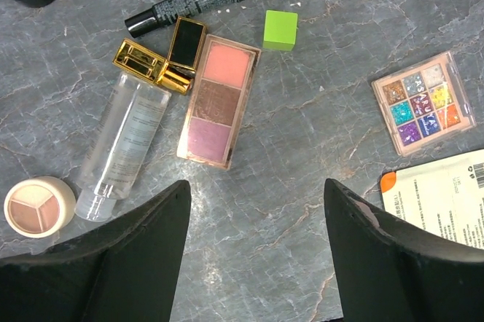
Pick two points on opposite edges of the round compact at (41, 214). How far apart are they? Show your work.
Real size ~ 4.8 cm
Endpoints: (32, 178), (47, 235)
Apparent size = sqrt((47 - 32)**2 + (235 - 178)**2) = 59 px
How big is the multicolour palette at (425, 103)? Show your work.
Real size ~ 7.3 cm
Endpoints: (385, 120), (463, 88)
Apparent size = sqrt((463 - 385)**2 + (120 - 88)**2) = 84 px
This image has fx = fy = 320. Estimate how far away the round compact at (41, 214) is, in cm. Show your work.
Depth = focal length * real size / apparent size = 320 * 4.8 / 59 = 26.0 cm
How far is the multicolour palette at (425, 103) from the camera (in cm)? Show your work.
Depth = focal length * real size / apparent size = 320 * 7.3 / 84 = 27.8 cm
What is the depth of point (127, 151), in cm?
23.6
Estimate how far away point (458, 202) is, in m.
0.29
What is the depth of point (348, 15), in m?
0.27
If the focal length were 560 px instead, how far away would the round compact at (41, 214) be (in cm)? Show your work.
Depth = focal length * real size / apparent size = 560 * 4.8 / 59 = 45.6 cm
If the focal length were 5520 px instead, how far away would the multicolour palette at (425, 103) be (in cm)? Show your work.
Depth = focal length * real size / apparent size = 5520 * 7.3 / 84 = 479.7 cm
